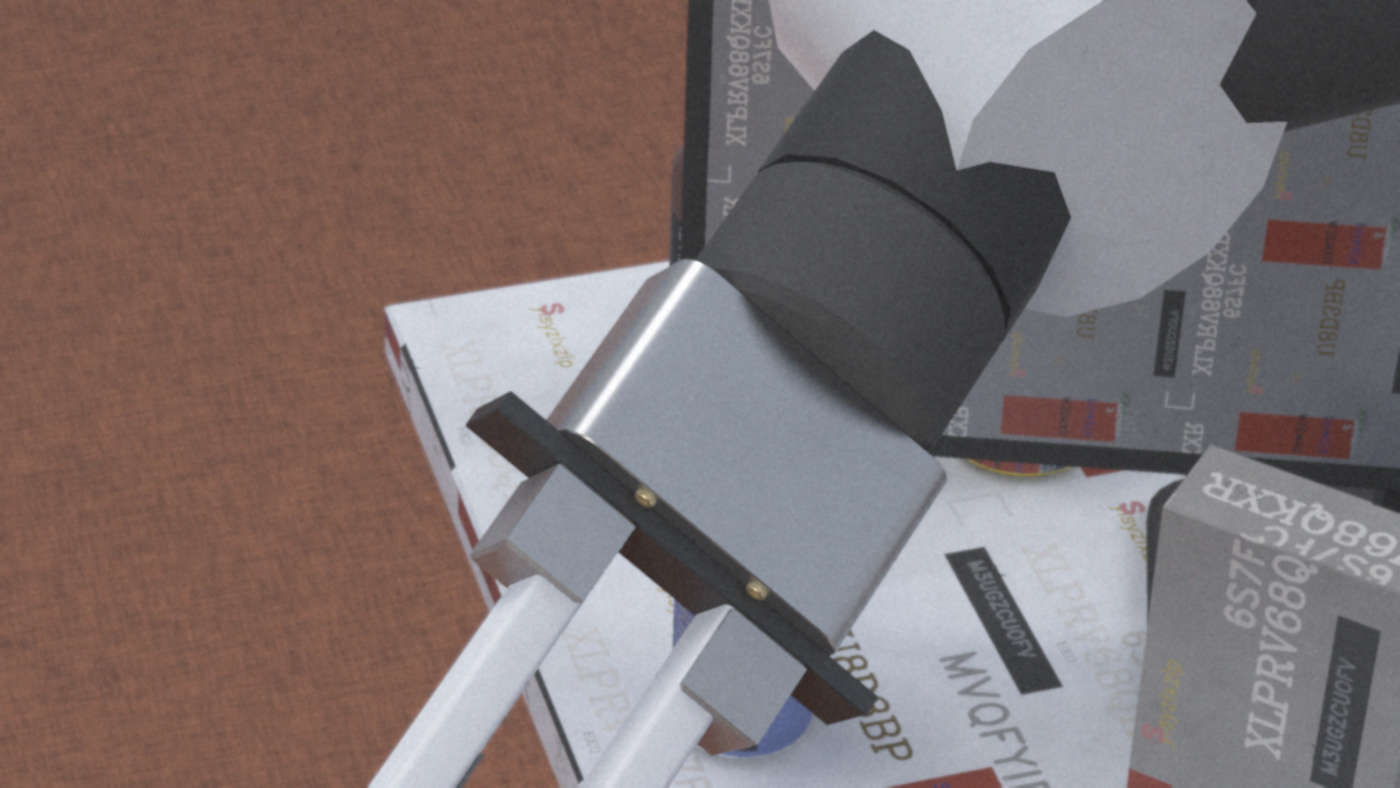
The distance from the camera to the point at (265,310) comes out to 318 centimeters.
Along the camera's viewing axis, the point at (867,667) is 149 centimeters out.
Out of the point at (516,310) and the point at (1379,671), the one further from the camera is the point at (516,310).
The 3D distance between the point at (1362,481) and the point at (265,310) comes to 183 centimeters.
The distance between the lens and the point at (1362,481) is 145 centimeters.
The point at (1368,493) appears at a camera distance of 156 centimeters.
The estimated distance from the point at (516,310) to the point at (665,193) is 167 centimeters.
